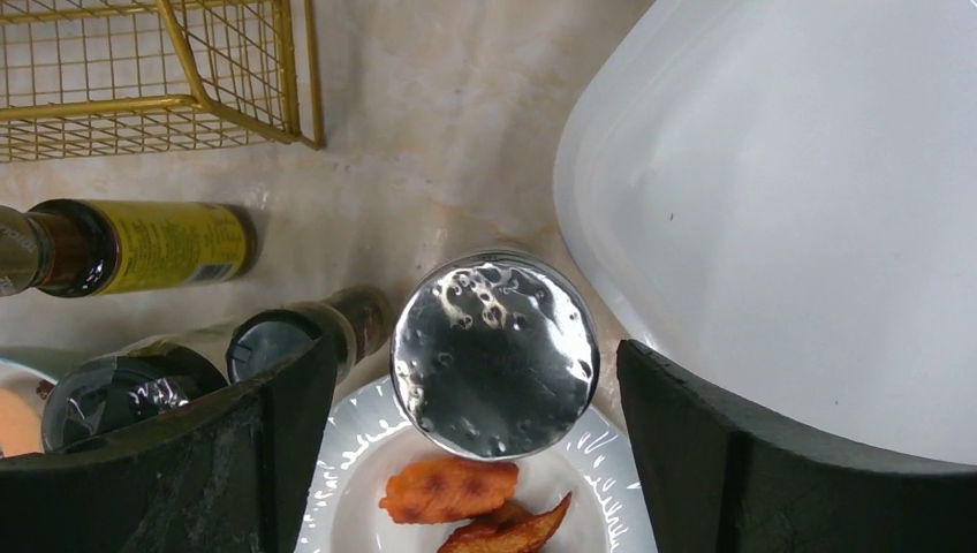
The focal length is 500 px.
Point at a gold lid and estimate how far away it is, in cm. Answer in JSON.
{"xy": [19, 235], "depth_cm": 15.1}
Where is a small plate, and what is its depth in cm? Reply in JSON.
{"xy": [371, 440], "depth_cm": 25.8}
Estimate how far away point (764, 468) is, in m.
0.071
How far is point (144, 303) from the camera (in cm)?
28.9
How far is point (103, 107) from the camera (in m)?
0.163
